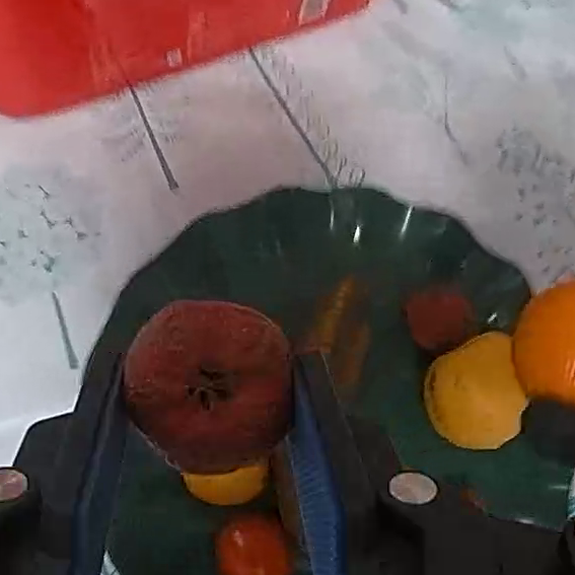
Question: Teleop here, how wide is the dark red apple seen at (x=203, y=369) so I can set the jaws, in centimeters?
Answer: Roughly 2.9 centimeters.

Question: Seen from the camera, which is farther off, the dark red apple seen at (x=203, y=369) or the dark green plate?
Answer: The dark green plate.

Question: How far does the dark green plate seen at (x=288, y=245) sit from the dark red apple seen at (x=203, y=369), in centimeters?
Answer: Roughly 21.6 centimeters.

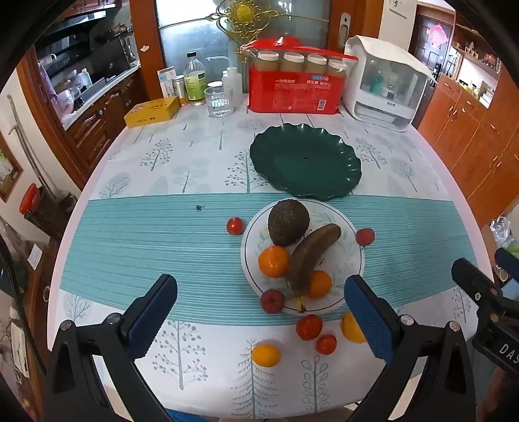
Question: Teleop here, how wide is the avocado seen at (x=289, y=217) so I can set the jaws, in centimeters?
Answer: Roughly 6.3 centimeters.

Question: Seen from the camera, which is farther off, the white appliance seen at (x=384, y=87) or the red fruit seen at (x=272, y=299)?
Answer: The white appliance.

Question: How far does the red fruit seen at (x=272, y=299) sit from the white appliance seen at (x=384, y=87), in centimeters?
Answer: Roughly 66.6 centimeters.

